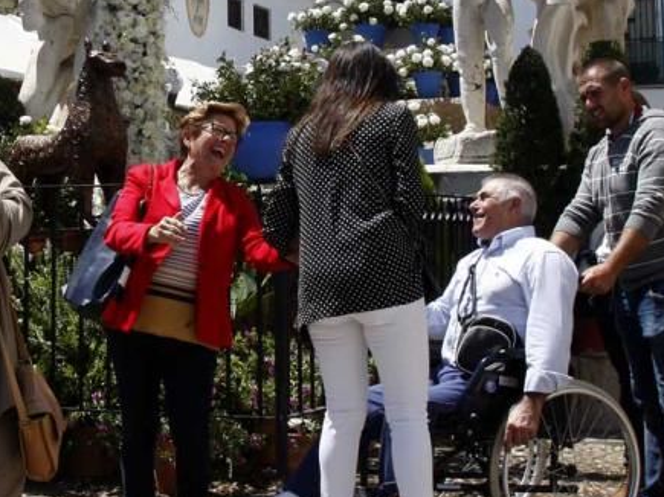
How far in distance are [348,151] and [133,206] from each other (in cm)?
93

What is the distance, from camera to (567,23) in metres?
11.8

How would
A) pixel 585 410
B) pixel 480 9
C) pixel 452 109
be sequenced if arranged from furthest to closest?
pixel 452 109 > pixel 480 9 > pixel 585 410

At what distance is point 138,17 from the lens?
1019cm

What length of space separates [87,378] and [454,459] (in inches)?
86.2

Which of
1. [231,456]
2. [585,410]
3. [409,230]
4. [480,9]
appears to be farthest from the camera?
[480,9]

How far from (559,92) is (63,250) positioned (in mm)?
5534

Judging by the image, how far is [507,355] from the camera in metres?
5.33

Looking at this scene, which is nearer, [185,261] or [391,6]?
[185,261]

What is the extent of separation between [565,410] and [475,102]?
23.1 feet

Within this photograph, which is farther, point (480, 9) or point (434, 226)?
point (480, 9)

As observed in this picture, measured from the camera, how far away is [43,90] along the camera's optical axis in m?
11.3

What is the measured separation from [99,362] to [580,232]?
237 cm

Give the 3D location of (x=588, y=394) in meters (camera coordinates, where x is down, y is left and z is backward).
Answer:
(0.50, -0.87, -5.53)

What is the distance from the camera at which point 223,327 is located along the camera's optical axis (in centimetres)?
525

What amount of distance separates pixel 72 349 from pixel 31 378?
310 cm

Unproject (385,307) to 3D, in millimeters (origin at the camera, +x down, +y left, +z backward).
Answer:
(174, -157, -4744)

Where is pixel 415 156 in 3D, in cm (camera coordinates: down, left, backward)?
(-29, -26, -485)

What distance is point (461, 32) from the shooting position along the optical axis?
12137 mm

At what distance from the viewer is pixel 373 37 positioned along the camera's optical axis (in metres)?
15.2

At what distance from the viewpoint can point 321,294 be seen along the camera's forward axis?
481cm

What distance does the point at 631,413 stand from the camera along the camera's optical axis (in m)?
7.25

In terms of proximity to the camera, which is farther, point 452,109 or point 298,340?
point 452,109
